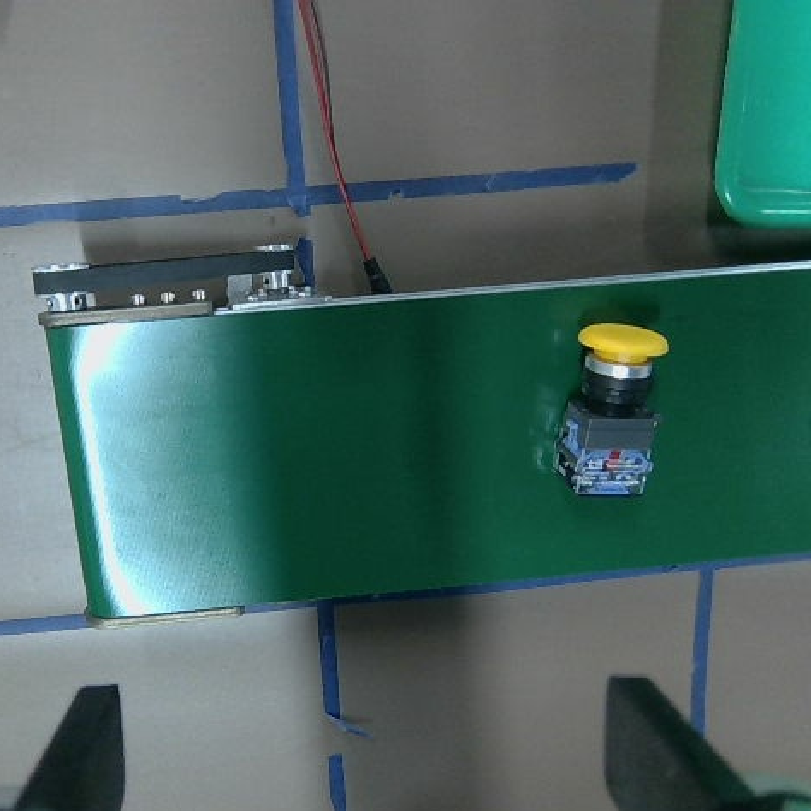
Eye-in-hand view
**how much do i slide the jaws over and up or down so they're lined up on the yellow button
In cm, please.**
right: 13.3, up: 6.6

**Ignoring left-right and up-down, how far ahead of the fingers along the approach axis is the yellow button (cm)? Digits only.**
21.3

